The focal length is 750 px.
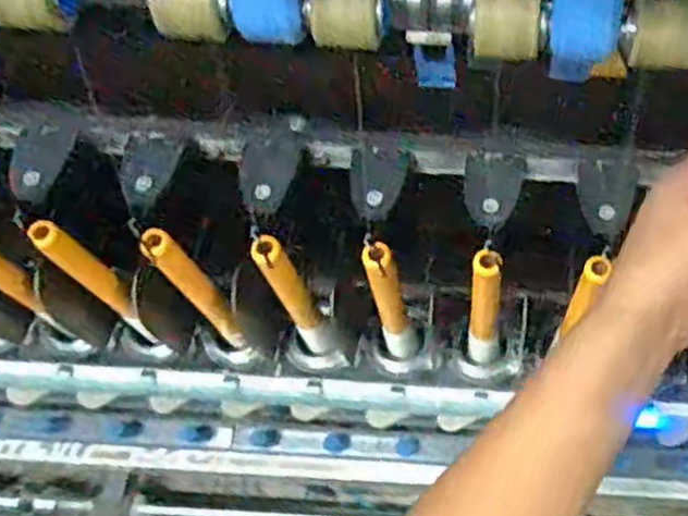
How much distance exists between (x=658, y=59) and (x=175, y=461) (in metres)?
0.78

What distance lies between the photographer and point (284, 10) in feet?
1.15

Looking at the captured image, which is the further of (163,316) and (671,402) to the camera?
(163,316)

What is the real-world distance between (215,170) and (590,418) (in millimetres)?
299

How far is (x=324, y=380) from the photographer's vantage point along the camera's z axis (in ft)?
2.10

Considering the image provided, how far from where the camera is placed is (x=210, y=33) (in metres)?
0.36

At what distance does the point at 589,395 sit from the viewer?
1.149ft

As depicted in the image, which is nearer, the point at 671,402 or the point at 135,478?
the point at 671,402

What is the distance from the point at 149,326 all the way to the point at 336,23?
367mm

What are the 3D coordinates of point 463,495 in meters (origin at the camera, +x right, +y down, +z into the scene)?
(0.059, 0.117, 0.358)

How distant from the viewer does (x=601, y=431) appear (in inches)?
13.93

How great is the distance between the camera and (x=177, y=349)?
0.67m

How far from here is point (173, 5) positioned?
0.35m

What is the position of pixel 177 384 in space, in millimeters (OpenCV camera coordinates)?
(-135, 109, 669)

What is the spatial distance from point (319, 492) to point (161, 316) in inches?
30.26

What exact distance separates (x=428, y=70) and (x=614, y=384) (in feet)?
0.62

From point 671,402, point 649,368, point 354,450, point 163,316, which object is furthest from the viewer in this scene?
point 354,450

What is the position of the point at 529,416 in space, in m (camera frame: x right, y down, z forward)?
(0.092, 0.078, 0.358)

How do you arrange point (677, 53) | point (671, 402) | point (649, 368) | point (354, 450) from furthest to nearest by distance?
point (354, 450) → point (671, 402) → point (649, 368) → point (677, 53)

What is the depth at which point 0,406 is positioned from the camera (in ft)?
2.64

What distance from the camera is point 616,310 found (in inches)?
13.74

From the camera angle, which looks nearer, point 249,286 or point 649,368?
point 649,368

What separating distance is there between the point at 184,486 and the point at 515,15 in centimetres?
114.6
